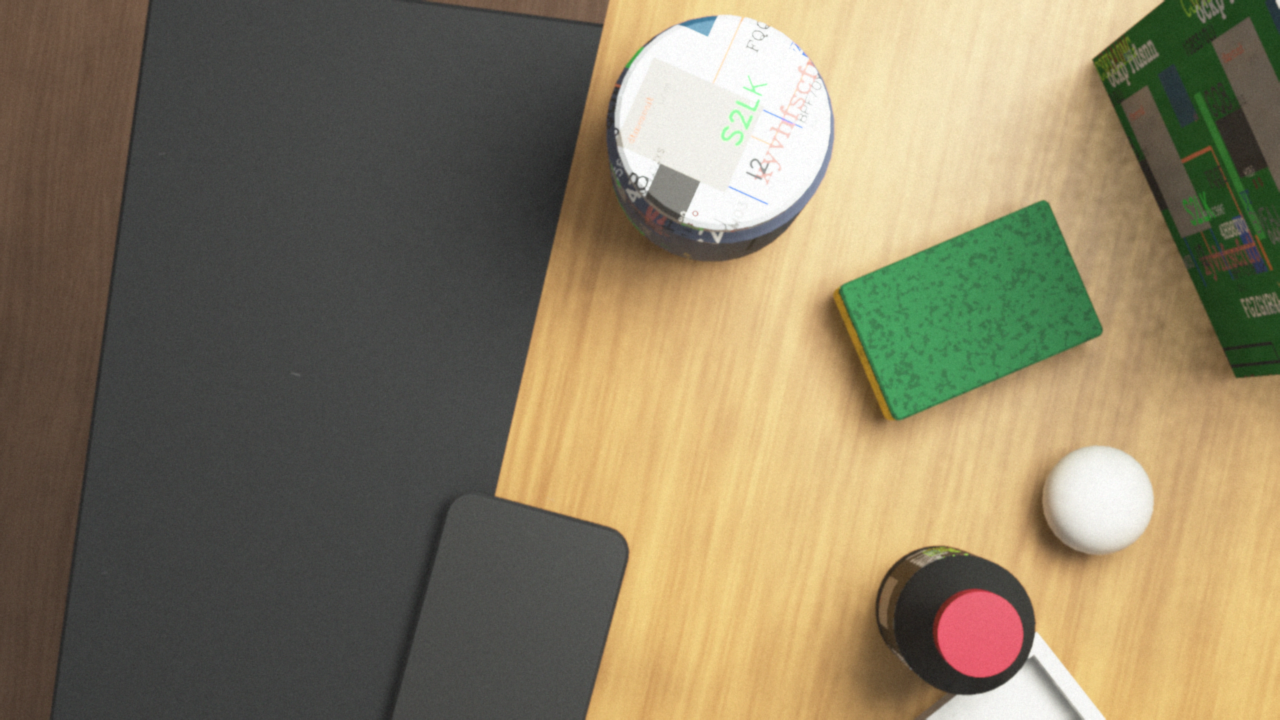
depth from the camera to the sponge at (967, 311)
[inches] Approximately 34.3 in
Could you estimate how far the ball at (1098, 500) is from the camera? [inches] Approximately 33.8 in
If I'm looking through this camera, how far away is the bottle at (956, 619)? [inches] Approximately 31.1 in
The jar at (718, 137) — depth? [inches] Approximately 31.0 in
